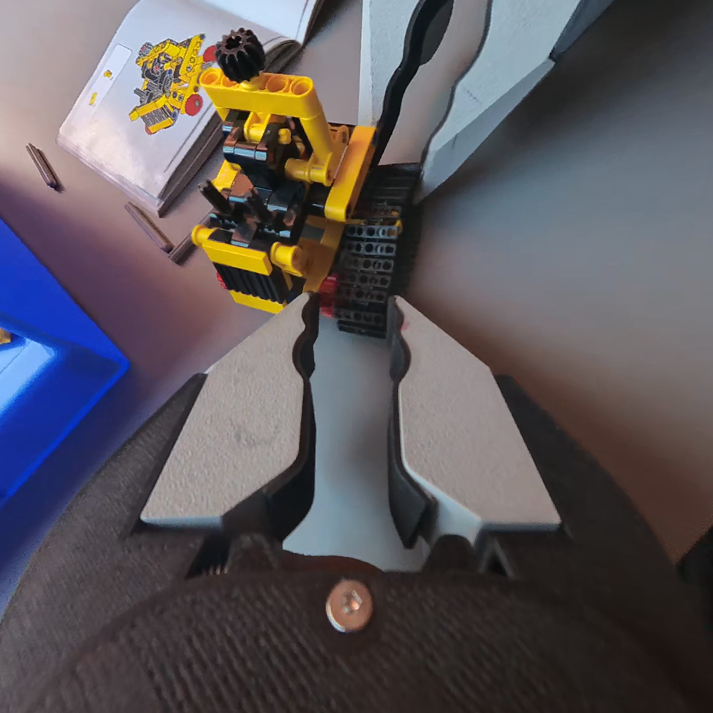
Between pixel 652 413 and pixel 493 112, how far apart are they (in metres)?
0.116

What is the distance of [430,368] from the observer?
9.6 centimetres

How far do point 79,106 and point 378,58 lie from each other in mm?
195

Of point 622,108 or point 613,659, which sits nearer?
point 613,659

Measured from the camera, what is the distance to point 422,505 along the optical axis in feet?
0.234

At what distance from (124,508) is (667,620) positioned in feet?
0.268

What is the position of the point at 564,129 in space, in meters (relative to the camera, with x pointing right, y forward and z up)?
(0.089, 0.162, 0.098)

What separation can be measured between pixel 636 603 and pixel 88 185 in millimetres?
276

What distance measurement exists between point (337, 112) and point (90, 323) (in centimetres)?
15.7

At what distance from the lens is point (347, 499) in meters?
0.148

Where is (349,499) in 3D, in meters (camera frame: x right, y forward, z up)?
(-0.003, 0.148, -0.052)

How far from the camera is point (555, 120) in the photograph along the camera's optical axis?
0.164m

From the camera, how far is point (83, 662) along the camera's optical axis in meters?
0.047

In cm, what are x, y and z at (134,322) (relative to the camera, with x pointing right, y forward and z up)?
(-10.6, 18.4, 1.8)

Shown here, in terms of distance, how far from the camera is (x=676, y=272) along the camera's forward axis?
0.463 ft

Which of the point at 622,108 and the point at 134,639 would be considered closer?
the point at 134,639

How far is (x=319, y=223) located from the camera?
0.145 metres

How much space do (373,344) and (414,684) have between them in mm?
120

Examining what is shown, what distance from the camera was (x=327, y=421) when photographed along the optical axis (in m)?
0.156

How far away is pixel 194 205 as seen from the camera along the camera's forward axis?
0.193 m
